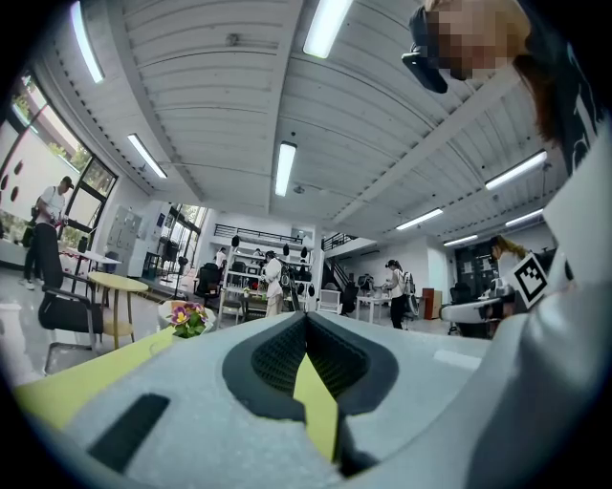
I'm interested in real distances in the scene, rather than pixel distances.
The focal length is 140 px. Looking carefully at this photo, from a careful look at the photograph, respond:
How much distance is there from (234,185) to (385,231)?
468.1 cm

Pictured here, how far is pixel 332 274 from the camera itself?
17.744ft

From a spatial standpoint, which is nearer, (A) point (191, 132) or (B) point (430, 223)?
(A) point (191, 132)

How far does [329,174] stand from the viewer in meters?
2.480

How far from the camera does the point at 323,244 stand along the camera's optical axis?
627.3 cm

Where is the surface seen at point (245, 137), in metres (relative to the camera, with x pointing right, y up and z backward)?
(-0.908, 1.571, -1.780)

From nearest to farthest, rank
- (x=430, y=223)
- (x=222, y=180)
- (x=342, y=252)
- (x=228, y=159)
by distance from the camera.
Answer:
1. (x=228, y=159)
2. (x=222, y=180)
3. (x=430, y=223)
4. (x=342, y=252)

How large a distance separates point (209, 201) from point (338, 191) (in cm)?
344.0

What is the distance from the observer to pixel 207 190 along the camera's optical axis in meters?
3.173

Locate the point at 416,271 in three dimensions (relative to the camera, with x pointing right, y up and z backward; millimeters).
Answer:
(3611, -973, -4029)

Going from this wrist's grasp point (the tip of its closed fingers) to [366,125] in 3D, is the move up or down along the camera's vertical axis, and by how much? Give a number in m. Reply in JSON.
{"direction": "up", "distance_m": 1.557}

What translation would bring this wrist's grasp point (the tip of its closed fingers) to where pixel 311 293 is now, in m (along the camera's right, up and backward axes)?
(0.102, -1.092, -2.987)

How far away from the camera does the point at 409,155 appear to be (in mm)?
1679

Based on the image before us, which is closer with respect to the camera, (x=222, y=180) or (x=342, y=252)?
(x=222, y=180)

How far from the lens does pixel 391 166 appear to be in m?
2.045

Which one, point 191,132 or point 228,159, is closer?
point 191,132

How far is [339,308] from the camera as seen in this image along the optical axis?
115.66 inches

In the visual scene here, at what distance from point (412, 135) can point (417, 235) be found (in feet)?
12.848

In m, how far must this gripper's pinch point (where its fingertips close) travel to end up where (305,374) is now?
0.346

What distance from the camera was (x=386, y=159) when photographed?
1.944 m

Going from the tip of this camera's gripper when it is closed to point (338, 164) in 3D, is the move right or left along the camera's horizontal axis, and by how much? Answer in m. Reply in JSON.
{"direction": "right", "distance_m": 0.524}

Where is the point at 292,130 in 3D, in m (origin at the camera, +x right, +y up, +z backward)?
(-0.194, 1.535, -1.684)

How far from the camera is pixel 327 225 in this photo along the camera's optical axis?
4.214 m

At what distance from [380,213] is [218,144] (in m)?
3.818

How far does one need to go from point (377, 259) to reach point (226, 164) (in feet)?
17.667

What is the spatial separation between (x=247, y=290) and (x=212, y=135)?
257.6 cm

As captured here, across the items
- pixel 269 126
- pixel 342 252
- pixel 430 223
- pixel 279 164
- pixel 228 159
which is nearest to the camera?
pixel 269 126
